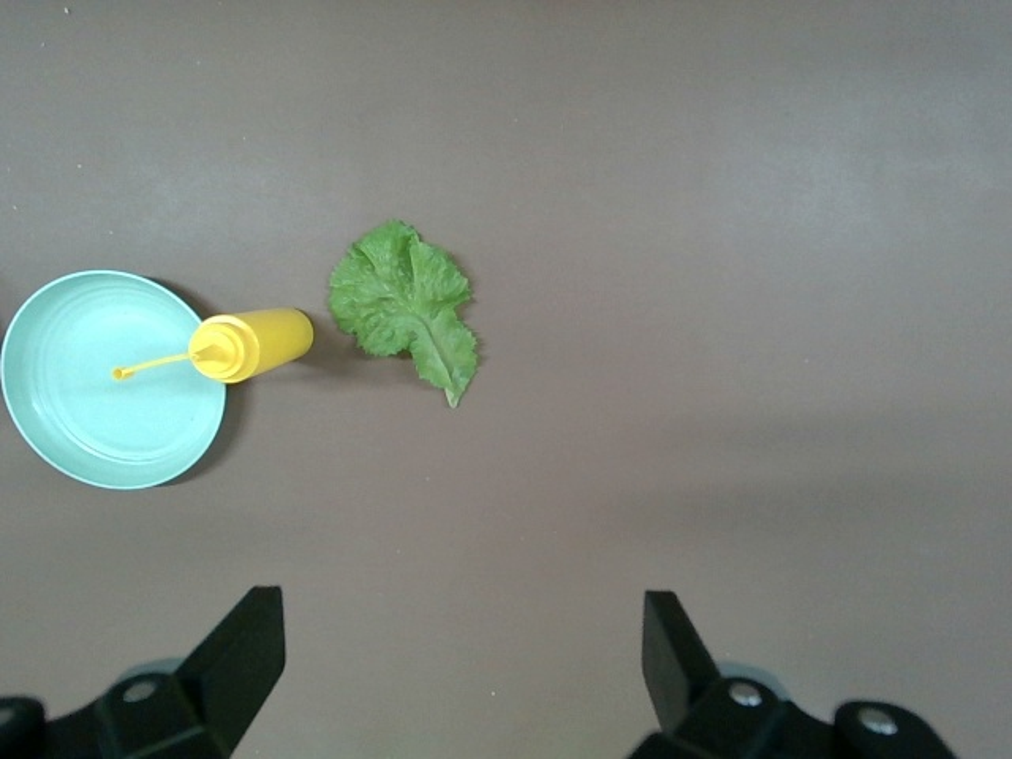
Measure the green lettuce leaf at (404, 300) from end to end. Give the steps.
Real span ≈ 14.5 cm
Edge pixels: (344, 257), (477, 352)
Span in the image = √((477 - 344)² + (352 - 257)²) = 163 px
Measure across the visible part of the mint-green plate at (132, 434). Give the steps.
Real span ≈ 19.8 cm
Edge pixels: (71, 274), (148, 486)
Span in the image = √((148 - 71)² + (486 - 274)²) = 226 px
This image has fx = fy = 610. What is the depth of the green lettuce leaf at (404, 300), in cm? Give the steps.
Distance from the camera = focal length · real span / span in the image = 610 · 14.5 / 163 = 54.3 cm
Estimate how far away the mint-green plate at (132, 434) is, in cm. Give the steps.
Distance from the camera = focal length · real span / span in the image = 610 · 19.8 / 226 = 53.4 cm
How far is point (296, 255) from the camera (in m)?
0.547
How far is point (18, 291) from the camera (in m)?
0.552
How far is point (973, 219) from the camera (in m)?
0.542
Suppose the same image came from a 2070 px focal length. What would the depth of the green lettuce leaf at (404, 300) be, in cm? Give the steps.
Distance from the camera = focal length · real span / span in the image = 2070 · 14.5 / 163 = 184.1 cm
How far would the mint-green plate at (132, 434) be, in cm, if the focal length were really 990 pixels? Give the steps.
Distance from the camera = focal length · real span / span in the image = 990 · 19.8 / 226 = 86.7 cm
